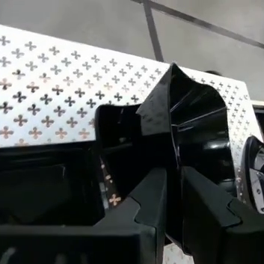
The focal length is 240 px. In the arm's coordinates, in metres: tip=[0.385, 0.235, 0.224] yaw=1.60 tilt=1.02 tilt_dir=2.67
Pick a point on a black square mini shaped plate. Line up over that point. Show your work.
Black square mini shaped plate: pixel (187, 112)
Going straight down, the gripper lands at: (87, 212)
Gap right in the picture ≈ 0.004 m
Gap up in the picture ≈ 0.035 m
Picture right, in the arm's axes = (cos(yaw), sin(yaw)) = (cos(1.60), sin(1.60)) = (-0.029, 1.000)
Picture up, in the arm's axes = (-sin(yaw), cos(yaw)) = (-1.000, -0.029)
Move = gap right × picture right + gap up × picture up = 0.004 × (-0.029, 1.000) + 0.035 × (-1.000, -0.029) = (-0.035, 0.003) m
Target = tip + move = (0.385, 0.235) + (-0.035, 0.003) = (0.350, 0.238) m
Length of the move = √((-0.035)² + 0.003²) = 0.035 m
Lined up to begin with (within 0.02 m)? 0.035 ≥ 0.02, so no
